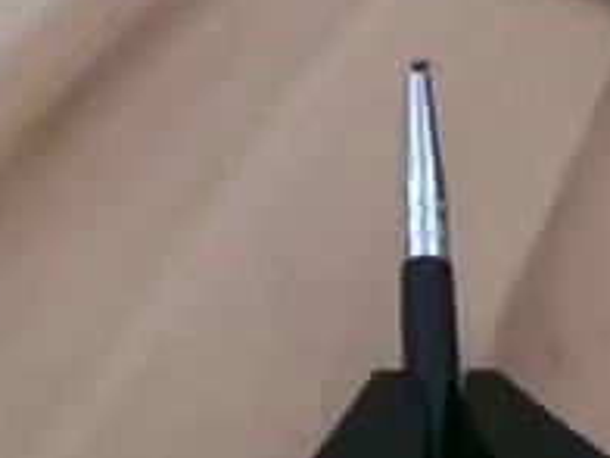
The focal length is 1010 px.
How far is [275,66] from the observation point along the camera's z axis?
0.604 ft

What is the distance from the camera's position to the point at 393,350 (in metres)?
0.149

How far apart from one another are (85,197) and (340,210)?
41mm

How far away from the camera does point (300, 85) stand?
0.595 feet

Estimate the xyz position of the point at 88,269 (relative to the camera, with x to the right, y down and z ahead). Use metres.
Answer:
(-0.032, 0.006, 0.154)

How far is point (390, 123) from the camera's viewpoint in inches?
7.01

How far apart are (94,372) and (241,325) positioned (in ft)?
0.072

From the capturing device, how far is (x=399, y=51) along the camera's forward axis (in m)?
0.190

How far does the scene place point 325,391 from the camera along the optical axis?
145 millimetres

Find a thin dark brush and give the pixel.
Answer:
(421, 216)

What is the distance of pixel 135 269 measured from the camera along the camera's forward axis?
15.4 cm

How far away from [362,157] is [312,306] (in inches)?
1.26

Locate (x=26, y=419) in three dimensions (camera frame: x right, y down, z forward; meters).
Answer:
(-0.037, 0.026, 0.138)

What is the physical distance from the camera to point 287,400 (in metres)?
0.143

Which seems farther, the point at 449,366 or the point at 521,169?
the point at 521,169

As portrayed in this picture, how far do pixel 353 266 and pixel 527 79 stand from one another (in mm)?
56
